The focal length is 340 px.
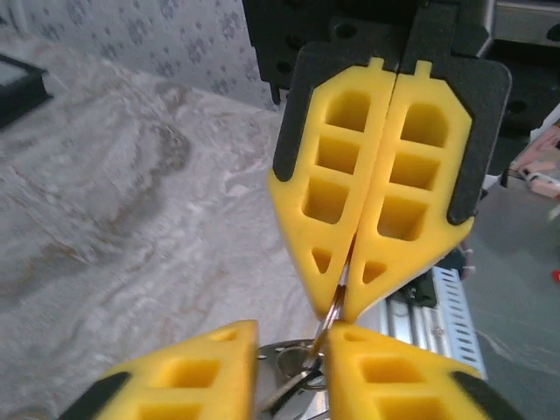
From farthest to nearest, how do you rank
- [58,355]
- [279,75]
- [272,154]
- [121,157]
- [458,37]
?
[272,154]
[121,157]
[58,355]
[279,75]
[458,37]

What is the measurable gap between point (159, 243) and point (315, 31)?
0.333 m

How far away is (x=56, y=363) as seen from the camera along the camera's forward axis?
28.3 cm

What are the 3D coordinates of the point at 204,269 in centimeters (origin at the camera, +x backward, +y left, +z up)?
(-38.1, 8.9, -6.6)

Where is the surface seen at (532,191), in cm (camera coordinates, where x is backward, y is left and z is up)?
(-70.0, -51.1, 4.0)

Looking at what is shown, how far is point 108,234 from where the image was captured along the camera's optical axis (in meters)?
0.377

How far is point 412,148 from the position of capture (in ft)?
0.270

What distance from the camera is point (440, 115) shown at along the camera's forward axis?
0.083m

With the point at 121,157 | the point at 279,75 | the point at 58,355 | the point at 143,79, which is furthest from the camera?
the point at 143,79

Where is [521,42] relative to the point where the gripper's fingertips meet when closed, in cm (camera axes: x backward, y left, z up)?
(-0.6, -6.8, 8.4)

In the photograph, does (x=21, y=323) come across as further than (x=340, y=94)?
Yes

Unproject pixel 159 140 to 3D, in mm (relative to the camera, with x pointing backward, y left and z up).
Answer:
(-505, 184, 103)

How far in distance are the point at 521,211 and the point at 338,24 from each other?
69.9 centimetres

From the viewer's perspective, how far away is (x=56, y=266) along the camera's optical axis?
0.337 metres

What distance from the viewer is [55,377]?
276mm

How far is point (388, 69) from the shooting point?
0.279 feet

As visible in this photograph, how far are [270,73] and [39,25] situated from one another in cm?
78.7

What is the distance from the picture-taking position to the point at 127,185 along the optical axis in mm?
431

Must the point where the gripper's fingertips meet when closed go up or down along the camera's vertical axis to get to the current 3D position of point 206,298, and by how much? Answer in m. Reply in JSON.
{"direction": "down", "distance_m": 0.057}

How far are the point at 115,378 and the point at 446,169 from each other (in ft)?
0.272

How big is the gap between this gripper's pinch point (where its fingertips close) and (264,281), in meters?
0.303

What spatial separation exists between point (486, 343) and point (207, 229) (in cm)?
36.9

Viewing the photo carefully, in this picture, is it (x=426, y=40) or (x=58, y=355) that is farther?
(x=58, y=355)

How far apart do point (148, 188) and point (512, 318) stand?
19.99 inches

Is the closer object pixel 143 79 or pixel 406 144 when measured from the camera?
pixel 406 144

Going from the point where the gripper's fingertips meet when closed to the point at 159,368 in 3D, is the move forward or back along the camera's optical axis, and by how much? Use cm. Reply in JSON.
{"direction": "back", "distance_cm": 2.5}

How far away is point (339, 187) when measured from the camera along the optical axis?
3.36 inches
